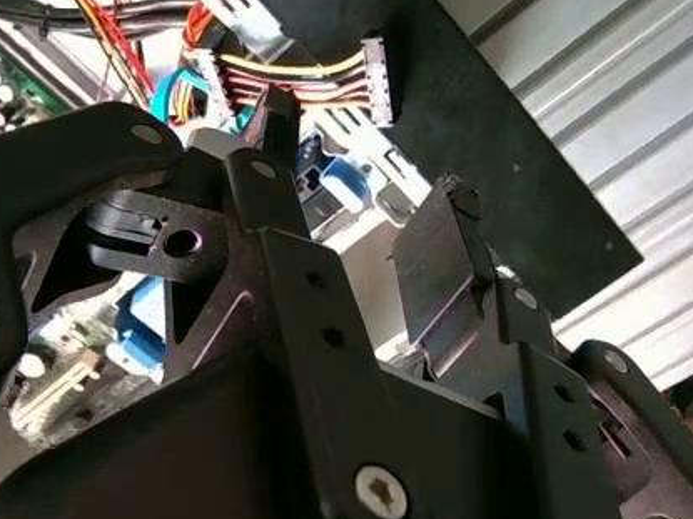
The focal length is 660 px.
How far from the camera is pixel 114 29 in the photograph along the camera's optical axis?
0.280m

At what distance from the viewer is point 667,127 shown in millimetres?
391

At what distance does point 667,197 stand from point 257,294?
394mm

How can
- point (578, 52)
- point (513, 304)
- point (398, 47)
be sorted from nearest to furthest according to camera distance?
point (513, 304) → point (398, 47) → point (578, 52)

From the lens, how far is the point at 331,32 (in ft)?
0.595

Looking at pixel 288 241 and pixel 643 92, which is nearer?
pixel 288 241

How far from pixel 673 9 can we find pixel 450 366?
321 millimetres

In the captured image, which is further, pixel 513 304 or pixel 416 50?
pixel 416 50

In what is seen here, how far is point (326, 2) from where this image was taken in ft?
0.581

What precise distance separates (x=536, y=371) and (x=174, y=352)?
0.186 feet

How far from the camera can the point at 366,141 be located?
206 millimetres

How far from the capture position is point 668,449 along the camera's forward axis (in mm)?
106

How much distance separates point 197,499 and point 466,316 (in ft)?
0.240

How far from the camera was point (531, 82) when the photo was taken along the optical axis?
37.5 cm

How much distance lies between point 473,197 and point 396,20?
0.061 m

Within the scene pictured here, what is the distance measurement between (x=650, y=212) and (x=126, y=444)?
41.9 cm

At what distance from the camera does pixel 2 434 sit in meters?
0.065

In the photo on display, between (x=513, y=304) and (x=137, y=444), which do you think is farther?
(x=513, y=304)

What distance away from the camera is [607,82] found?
1.232 feet

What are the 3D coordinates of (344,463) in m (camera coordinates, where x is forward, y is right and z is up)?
(0.066, 0.000, -0.020)

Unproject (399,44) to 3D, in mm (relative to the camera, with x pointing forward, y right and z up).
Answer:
(184, 15, 61)

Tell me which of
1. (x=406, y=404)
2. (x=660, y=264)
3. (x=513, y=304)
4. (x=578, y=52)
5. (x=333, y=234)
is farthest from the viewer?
(x=660, y=264)

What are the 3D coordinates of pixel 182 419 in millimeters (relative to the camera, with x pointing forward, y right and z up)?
(68, -17, -16)
